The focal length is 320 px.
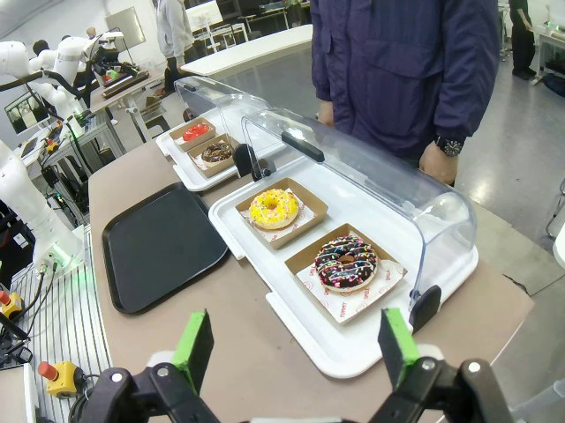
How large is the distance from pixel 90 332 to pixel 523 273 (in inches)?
63.10

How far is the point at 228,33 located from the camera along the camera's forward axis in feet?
13.078

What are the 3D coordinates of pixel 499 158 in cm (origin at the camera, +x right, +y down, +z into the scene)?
(144.3, -40.0, 176.0)

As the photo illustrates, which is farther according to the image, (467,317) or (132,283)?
(132,283)

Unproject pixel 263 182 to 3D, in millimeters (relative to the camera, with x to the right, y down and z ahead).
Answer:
(-42, -76, 686)

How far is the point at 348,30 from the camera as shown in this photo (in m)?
0.642

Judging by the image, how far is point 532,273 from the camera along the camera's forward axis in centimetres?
108.0

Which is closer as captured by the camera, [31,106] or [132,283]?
[132,283]

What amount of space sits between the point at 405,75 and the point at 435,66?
0.069 meters

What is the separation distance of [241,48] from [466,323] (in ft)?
7.476

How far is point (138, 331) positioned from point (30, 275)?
750 millimetres

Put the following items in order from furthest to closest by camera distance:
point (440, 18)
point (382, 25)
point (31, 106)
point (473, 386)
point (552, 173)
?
point (31, 106) → point (552, 173) → point (382, 25) → point (440, 18) → point (473, 386)

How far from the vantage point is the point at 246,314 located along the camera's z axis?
0.477m

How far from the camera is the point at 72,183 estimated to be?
7.018ft

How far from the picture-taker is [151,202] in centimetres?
77.7

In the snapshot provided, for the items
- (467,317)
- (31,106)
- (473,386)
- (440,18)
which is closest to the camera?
(473,386)

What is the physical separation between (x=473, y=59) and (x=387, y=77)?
20.3 centimetres

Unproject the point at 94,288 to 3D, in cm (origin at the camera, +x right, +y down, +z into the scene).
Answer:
(-53.0, 19.8, 77.0)

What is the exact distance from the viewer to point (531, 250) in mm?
1170

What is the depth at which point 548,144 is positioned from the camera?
1739 mm

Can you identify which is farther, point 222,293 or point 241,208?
point 241,208

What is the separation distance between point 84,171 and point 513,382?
113.45 inches

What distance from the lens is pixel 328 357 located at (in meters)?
0.389
